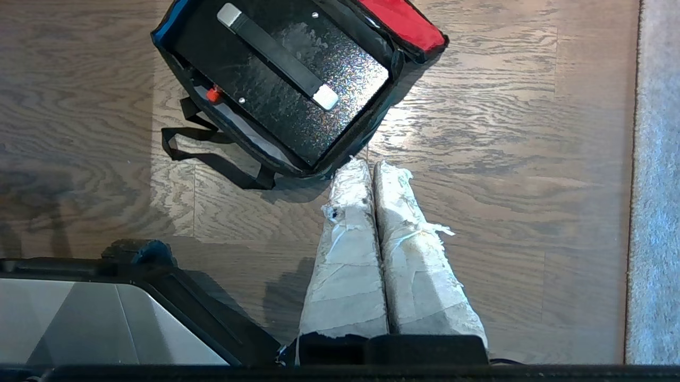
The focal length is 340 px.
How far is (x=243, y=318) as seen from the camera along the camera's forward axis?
52.6 centimetres

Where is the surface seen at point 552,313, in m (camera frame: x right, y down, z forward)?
(0.371, 0.209, 0.594)

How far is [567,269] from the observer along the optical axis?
591 millimetres

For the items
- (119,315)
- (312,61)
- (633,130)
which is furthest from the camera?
(633,130)

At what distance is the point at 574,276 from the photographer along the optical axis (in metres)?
0.593

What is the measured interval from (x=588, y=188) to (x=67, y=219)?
92.0 cm

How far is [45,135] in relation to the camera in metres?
0.601

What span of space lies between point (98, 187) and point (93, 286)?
12.75 inches

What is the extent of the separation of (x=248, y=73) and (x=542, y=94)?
1.598ft

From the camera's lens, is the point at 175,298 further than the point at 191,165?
No

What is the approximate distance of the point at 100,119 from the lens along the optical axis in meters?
0.598

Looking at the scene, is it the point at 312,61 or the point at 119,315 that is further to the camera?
the point at 312,61

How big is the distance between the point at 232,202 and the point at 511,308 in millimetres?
523

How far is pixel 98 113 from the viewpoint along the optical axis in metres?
0.598

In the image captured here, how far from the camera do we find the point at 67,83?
0.598 metres

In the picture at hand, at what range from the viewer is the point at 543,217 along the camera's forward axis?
23.09 inches

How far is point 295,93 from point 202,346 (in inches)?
12.56

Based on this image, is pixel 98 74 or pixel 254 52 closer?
pixel 254 52

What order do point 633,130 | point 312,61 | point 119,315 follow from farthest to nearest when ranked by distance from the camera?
point 633,130, point 312,61, point 119,315

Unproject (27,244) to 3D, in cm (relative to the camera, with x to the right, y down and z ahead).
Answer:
(-56.1, 8.9, 60.7)

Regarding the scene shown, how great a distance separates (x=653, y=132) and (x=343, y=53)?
1.830ft

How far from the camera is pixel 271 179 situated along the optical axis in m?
0.485

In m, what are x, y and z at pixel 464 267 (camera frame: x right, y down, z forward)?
(0.214, 0.127, 0.592)
